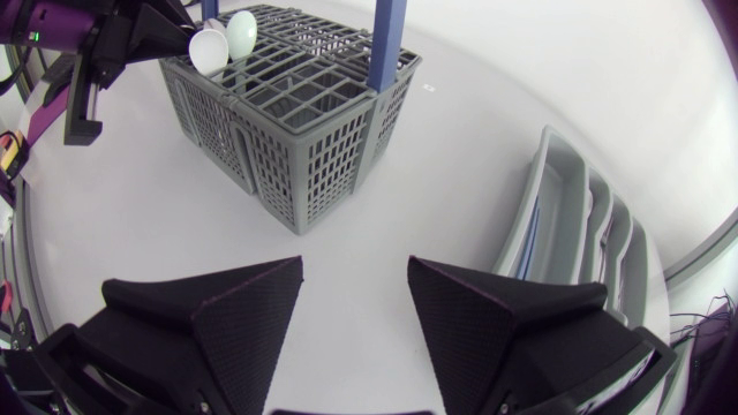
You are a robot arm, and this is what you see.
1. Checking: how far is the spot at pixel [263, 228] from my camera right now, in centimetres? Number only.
21.8
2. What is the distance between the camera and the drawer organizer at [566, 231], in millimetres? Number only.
237
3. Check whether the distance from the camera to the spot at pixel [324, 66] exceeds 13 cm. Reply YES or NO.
YES.
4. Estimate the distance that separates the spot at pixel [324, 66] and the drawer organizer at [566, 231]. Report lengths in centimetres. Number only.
30.9
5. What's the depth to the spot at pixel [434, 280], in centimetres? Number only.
9.0
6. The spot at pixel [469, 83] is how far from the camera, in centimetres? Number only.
44.1
